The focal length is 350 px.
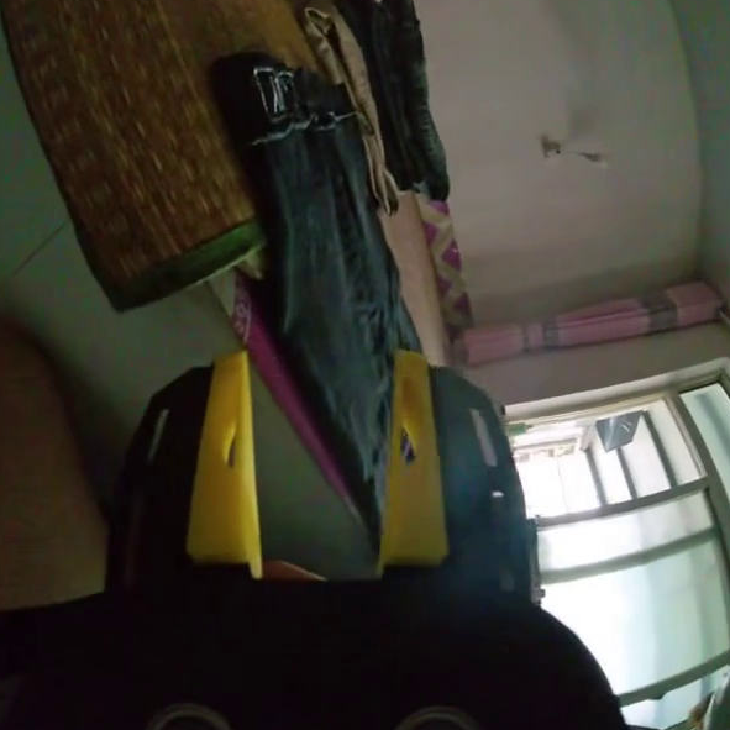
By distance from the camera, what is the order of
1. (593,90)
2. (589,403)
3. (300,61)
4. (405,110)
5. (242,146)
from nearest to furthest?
1. (242,146)
2. (300,61)
3. (405,110)
4. (593,90)
5. (589,403)

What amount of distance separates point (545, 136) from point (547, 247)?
2.634 feet

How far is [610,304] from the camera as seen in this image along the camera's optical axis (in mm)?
2319

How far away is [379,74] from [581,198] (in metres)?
2.270

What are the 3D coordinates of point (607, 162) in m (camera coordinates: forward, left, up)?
(1.797, -1.672, 1.315)

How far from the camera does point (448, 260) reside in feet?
8.113

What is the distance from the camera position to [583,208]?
6.754 ft

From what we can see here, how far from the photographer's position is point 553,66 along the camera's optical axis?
4.760 ft

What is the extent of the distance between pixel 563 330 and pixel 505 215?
36.75 inches

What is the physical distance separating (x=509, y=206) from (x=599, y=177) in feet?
2.302

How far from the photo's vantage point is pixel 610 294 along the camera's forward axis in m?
2.447

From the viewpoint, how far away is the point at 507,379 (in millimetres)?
2447

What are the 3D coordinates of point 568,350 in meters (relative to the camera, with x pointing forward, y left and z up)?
(2.410, -1.544, 0.095)

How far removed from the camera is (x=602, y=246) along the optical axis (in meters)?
2.213

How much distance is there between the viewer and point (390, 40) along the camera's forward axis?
16.09 inches

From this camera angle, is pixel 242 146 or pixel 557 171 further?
pixel 557 171

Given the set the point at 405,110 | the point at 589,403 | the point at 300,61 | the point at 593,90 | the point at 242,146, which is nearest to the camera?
the point at 242,146

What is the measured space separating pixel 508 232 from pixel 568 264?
563mm

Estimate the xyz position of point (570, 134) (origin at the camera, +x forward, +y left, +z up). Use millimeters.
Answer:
(1734, -1362, 1441)

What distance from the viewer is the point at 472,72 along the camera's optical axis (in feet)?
5.273

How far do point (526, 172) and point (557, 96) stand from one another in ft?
1.815

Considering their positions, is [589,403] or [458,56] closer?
[458,56]

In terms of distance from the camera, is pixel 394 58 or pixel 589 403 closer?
pixel 394 58
